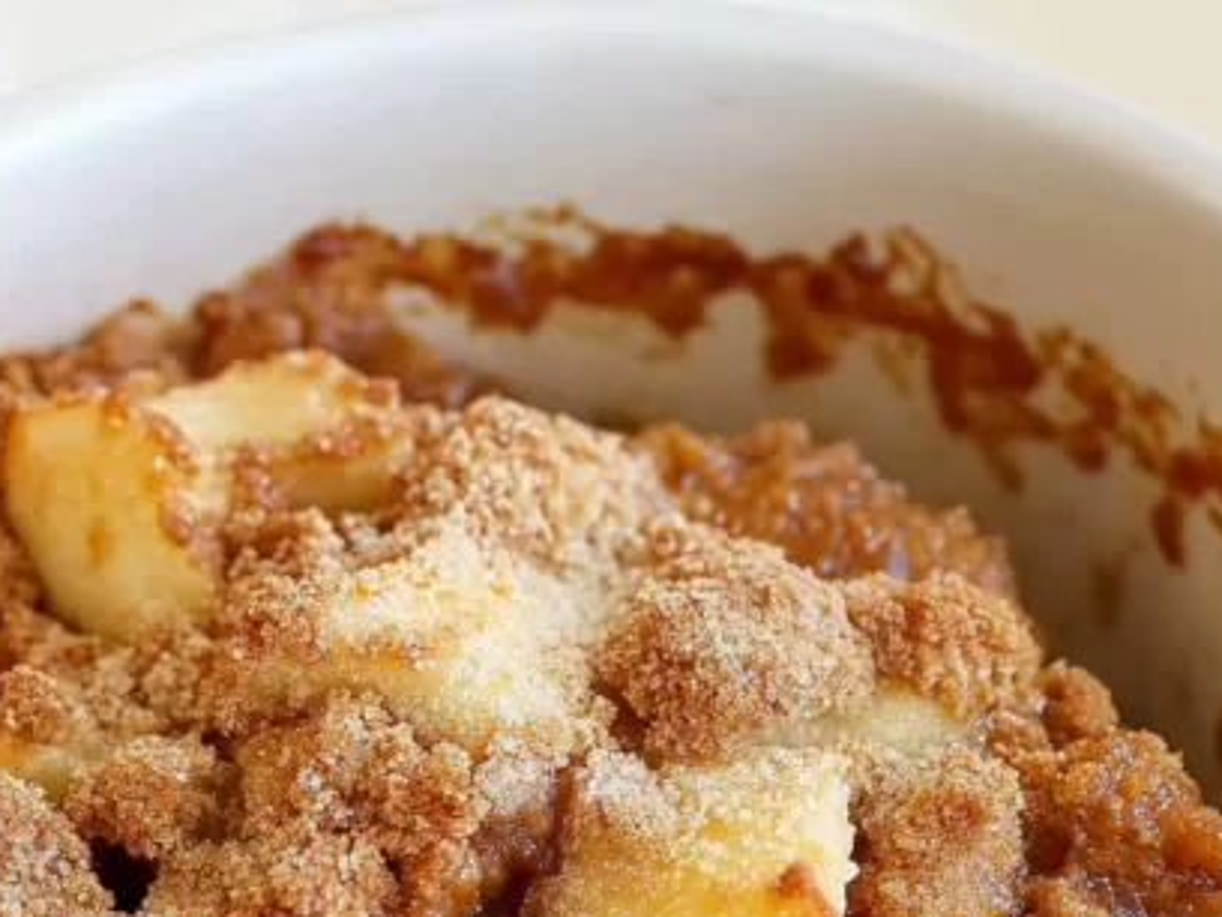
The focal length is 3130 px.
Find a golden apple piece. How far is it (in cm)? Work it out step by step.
Position in the image: (175, 477)
Edge pixels: (22, 543), (393, 394)
Apparent size = √((393 − 22)² + (543 − 394)²) = 400 px
Real size ≈ 3.8 cm
Depth = focal length × real size ÷ apparent size = 3130 × 3.8 ÷ 400 = 29.7 cm
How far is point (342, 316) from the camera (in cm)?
33.6
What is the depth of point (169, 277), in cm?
33.0
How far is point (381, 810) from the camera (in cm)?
26.3
